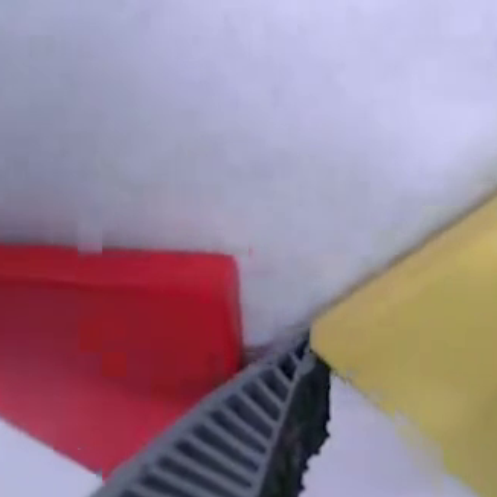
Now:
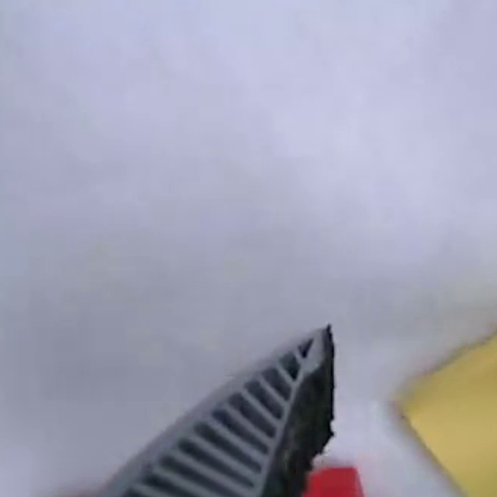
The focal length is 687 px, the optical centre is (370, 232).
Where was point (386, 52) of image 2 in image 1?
out of view
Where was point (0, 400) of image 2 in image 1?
out of view
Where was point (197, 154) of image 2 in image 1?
out of view
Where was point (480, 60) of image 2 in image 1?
out of view
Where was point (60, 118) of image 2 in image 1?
out of view
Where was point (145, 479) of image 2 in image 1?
on the gripper
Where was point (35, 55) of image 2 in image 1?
out of view
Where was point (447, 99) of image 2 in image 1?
out of view
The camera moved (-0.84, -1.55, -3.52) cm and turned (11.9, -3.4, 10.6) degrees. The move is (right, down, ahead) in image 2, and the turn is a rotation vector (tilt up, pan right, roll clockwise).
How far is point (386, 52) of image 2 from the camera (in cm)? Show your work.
In image 1: out of view, so can't triangulate
Depth ≈ 11.0 cm
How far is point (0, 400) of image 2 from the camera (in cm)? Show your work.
In image 1: out of view, so can't triangulate
Depth ≈ 13.4 cm
